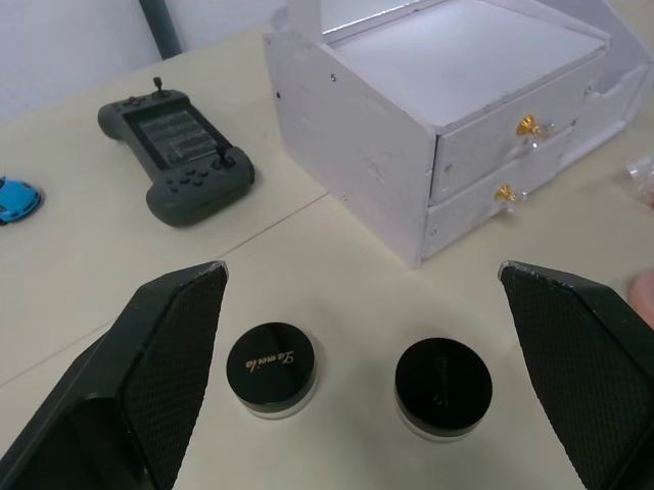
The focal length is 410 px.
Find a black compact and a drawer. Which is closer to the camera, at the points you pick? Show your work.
Black compact: at (271, 361), depth ≈ 24.2 cm
Drawer: at (464, 211), depth ≈ 27.4 cm
Comparison: 24.2 < 27.4
Closer to the camera: black compact
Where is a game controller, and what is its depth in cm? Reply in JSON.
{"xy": [198, 173], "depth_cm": 34.1}
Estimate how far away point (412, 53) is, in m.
0.286
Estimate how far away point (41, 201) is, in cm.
38.4
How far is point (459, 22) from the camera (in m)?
0.310
